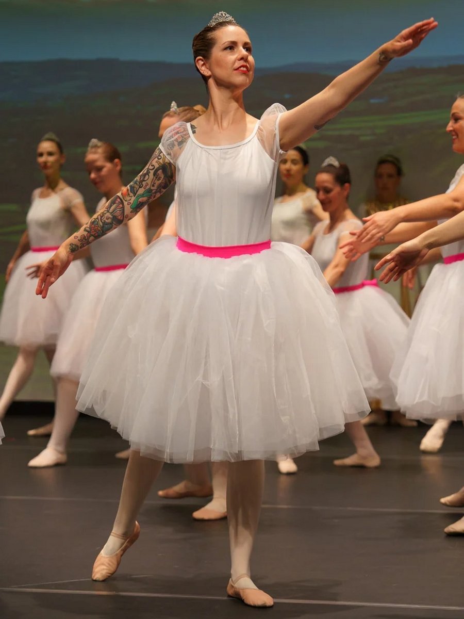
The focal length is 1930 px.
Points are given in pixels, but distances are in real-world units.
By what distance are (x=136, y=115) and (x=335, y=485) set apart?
15.9ft

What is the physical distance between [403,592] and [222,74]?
149 centimetres

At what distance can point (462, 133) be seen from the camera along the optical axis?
717cm

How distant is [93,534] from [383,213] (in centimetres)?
189

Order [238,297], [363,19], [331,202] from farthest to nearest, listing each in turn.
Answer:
[363,19], [331,202], [238,297]

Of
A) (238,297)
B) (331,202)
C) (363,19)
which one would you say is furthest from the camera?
(363,19)

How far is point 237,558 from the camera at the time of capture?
5.15m

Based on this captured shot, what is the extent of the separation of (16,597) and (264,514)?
6.85 ft

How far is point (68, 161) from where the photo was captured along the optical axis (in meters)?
12.7

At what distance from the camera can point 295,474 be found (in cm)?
876

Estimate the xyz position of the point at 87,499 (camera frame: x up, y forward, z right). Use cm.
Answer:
(-75, 767, -57)

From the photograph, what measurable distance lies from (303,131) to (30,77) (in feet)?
25.7

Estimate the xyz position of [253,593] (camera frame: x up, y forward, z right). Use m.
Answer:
(-0.74, 5.05, 0.06)

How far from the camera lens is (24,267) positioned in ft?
35.2

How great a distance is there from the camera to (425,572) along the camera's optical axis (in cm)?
561

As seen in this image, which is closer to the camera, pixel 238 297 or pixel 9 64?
pixel 238 297

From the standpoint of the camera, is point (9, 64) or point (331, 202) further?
point (9, 64)

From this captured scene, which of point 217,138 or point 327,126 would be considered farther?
point 327,126

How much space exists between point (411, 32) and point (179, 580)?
6.00ft

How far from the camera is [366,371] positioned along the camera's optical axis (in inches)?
357

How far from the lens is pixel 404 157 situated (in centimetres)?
1209

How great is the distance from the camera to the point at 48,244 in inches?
428

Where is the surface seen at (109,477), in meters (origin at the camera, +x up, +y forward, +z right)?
(-0.75, 8.62, -0.55)
